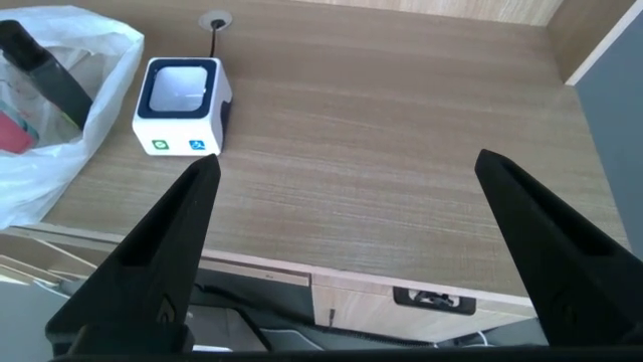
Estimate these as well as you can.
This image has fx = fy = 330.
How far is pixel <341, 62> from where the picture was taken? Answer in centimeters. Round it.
53 cm
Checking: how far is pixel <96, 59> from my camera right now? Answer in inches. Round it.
20 in
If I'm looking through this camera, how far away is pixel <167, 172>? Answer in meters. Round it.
0.42 m
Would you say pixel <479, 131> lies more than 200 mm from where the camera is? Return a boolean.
true
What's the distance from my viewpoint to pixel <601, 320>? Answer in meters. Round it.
0.07 m
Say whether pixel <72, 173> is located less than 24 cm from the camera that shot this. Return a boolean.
false
